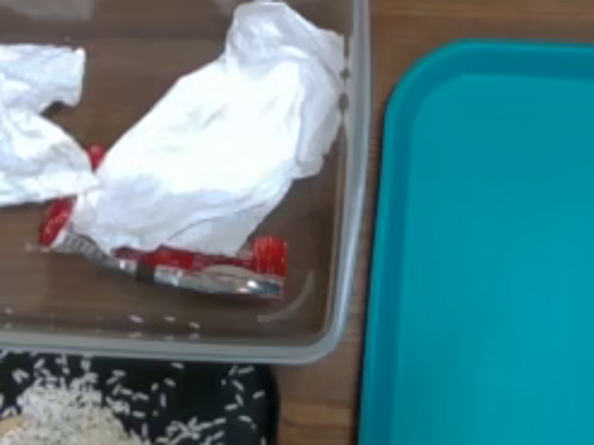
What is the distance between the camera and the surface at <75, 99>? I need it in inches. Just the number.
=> 17.3
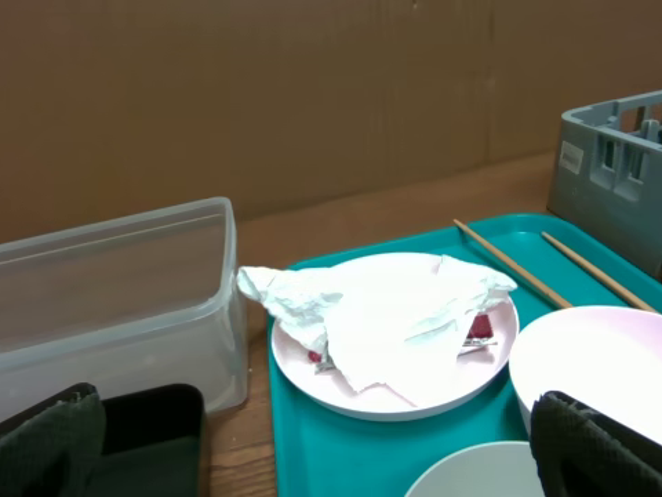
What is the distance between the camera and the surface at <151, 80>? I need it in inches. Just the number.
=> 20.8
